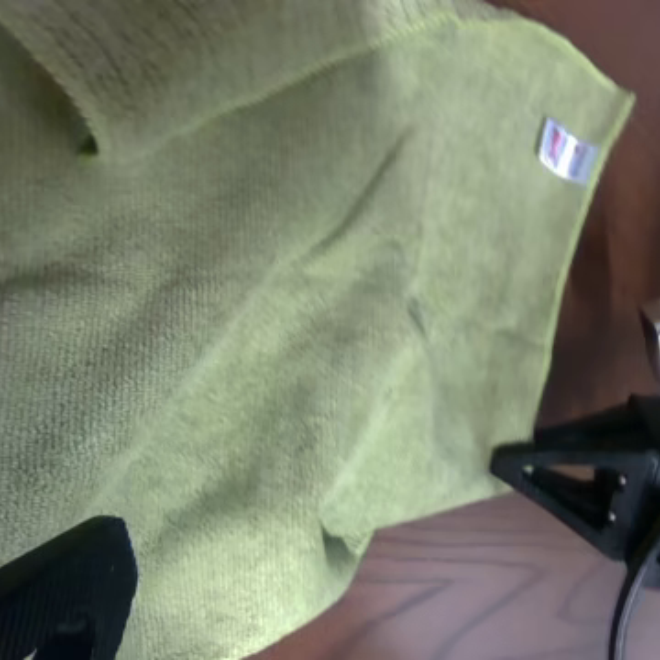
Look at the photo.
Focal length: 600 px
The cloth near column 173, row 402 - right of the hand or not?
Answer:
No
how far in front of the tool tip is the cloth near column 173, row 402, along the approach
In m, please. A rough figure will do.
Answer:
Still 0.08 metres.
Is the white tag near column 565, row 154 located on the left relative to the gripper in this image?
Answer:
No
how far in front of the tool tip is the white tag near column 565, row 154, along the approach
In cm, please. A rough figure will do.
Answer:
25 centimetres ahead.
